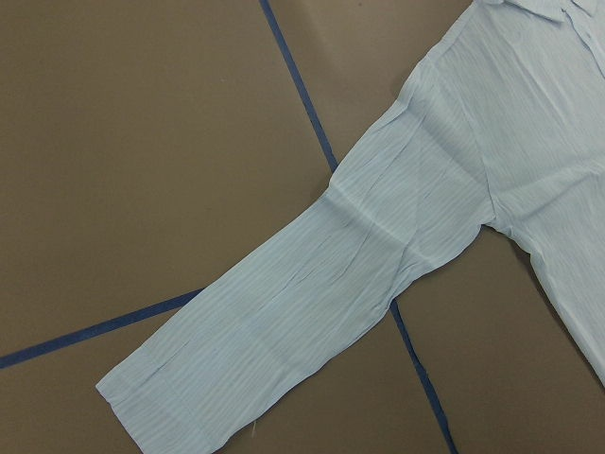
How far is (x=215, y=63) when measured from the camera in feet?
1.62

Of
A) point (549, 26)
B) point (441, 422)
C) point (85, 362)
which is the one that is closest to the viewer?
point (85, 362)

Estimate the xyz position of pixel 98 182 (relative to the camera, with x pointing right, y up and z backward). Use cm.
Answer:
(-20.1, 4.7, -43.3)

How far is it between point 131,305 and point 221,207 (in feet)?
0.41

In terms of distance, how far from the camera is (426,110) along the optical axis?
52.3cm

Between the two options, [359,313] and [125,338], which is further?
[359,313]

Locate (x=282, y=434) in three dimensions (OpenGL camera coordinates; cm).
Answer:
(-1.9, -18.4, -39.4)

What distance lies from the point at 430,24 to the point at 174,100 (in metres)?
0.34

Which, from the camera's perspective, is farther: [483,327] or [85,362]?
[483,327]

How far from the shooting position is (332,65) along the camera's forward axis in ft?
1.71

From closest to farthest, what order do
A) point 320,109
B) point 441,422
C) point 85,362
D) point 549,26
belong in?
point 85,362
point 441,422
point 320,109
point 549,26

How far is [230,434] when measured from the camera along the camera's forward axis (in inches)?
15.14

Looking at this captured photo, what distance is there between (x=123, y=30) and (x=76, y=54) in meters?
0.06

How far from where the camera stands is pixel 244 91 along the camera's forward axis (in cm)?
49.1

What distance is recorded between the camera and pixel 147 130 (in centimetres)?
45.8

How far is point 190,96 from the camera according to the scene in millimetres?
478

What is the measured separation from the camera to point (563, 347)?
18.22 inches

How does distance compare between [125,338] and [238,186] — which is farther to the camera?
[238,186]

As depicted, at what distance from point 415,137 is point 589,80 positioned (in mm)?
273

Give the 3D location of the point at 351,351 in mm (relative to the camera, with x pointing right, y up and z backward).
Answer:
(47, -118, -426)

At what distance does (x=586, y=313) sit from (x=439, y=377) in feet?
0.62

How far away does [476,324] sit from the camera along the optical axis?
1.492 ft

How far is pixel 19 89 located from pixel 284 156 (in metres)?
0.28
